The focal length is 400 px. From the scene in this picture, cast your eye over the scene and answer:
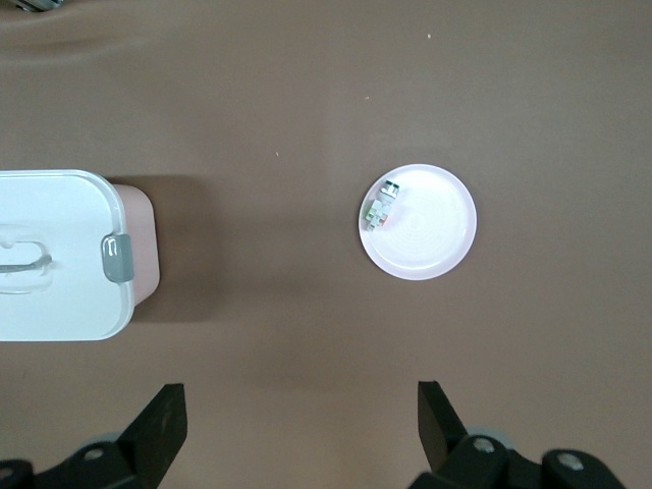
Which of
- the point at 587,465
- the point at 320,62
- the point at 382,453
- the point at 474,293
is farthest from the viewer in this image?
the point at 382,453

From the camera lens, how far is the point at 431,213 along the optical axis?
2.082 feet

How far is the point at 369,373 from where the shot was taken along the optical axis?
0.693 metres

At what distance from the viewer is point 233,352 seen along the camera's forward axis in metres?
0.707

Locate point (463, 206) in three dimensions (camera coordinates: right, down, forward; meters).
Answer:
(0.215, -0.064, 0.628)

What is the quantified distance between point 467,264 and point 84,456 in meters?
0.620

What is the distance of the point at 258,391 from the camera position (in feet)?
2.349

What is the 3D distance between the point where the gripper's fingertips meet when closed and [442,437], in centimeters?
6.6

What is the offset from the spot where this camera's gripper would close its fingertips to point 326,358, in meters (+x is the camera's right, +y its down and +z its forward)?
(0.008, 0.138, 0.531)

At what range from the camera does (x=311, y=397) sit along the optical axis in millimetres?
709

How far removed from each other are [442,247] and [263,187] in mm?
310

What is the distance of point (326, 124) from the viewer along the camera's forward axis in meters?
0.630

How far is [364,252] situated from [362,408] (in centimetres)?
28.4

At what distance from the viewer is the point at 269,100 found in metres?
0.630

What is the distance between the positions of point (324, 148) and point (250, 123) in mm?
128

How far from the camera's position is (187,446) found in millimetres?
746

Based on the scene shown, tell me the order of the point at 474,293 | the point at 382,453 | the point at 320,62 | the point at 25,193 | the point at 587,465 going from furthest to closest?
the point at 382,453 > the point at 474,293 > the point at 320,62 > the point at 25,193 > the point at 587,465

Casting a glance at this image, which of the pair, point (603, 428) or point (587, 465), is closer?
point (587, 465)

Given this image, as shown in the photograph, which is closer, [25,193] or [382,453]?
[25,193]

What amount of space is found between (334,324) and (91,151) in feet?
1.678

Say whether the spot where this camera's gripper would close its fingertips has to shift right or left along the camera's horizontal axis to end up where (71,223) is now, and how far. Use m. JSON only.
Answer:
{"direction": "left", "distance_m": 0.335}

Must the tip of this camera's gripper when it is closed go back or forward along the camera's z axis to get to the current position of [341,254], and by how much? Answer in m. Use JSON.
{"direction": "forward", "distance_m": 0.498}

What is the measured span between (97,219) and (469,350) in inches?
23.95

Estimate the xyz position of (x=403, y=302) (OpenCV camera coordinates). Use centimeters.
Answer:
(12.8, 9.5, 66.7)

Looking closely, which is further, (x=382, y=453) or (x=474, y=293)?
(x=382, y=453)

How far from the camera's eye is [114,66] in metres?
0.641

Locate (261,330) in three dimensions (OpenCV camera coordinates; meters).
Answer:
(-0.118, 0.149, 0.696)
